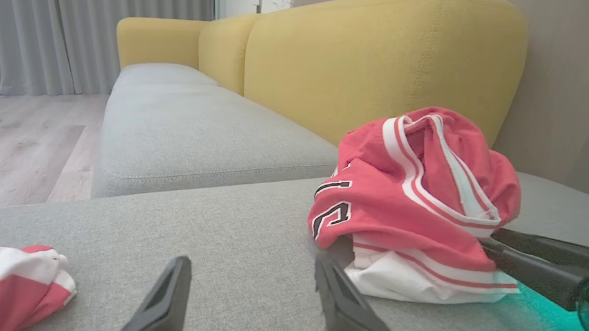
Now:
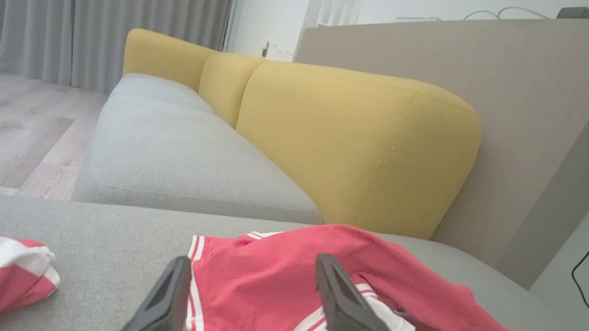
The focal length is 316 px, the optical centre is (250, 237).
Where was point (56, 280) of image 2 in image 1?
[71, 285]
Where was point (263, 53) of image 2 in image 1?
[258, 9]
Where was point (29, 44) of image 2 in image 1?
[27, 61]
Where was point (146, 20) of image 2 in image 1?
[132, 9]
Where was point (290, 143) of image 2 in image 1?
[305, 95]
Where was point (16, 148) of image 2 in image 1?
[35, 165]
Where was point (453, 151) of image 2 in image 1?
[498, 59]
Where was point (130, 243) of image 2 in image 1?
[150, 230]
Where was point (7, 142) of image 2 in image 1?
[26, 161]
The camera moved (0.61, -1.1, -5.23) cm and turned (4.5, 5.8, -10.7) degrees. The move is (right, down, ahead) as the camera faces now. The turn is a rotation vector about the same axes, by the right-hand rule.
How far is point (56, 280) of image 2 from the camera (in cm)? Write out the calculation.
In image 1: (71, 285)
Lens distortion: small
Without the rotation = (71, 285) rotated by (-4.5, -5.8, 10.7) degrees = (15, 275)
Parallax in x = 15 - 56 = -41 px
Pixels from centre = 15 - 250 = -235 px
Depth = (focal length * move right - pixels from centre * move ahead) / parallax = (316 * 0.61 - (-235) * (-5.23)) / (-41) = (192.76 - 1229.05) / (-41) = -1036.29 / (-41) = 25.3 cm
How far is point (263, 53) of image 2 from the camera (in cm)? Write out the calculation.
In image 1: (258, 9)
Lens distortion: small
Without the rotation = (258, 9) rotated by (-4.5, -5.8, 10.7) degrees = (264, 48)
Parallax in y = 48 - 53 = -5 px, too small to triangulate
Depth by eye: about 221.3 cm
